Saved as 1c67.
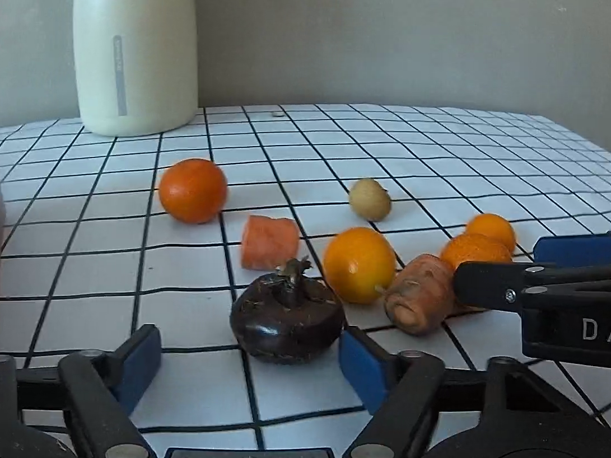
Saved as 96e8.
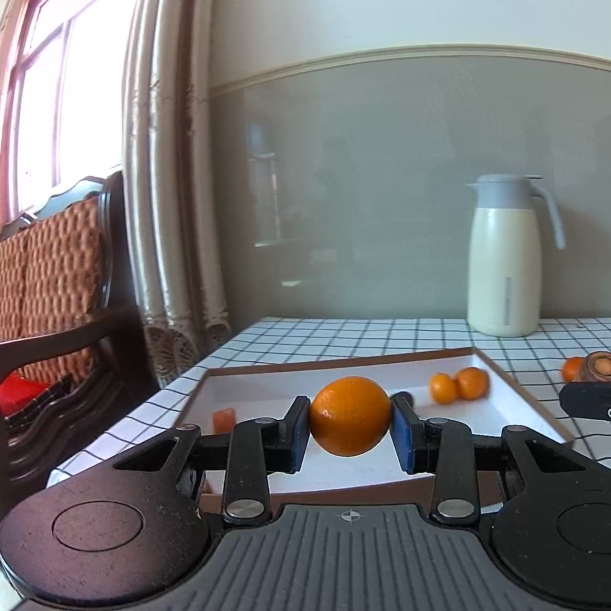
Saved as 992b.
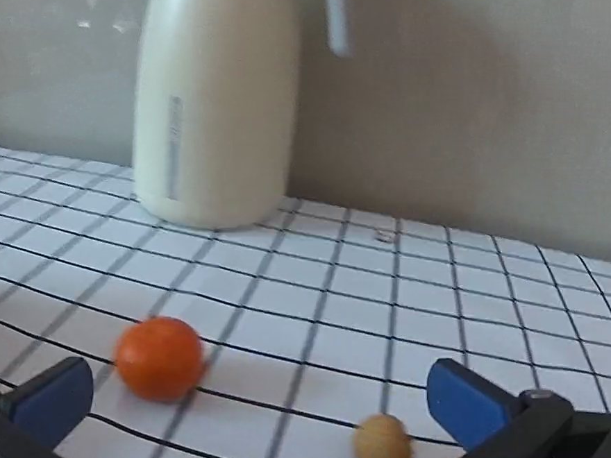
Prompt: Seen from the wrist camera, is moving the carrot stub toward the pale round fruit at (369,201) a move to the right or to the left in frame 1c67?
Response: Right.

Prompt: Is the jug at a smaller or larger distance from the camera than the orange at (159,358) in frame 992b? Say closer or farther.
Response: Farther.

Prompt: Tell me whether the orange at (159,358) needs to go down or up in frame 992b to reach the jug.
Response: Up.

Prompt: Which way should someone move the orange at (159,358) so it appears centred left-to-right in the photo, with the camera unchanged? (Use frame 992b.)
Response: Right.

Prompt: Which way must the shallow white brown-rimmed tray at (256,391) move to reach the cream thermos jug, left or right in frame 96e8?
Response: Right.

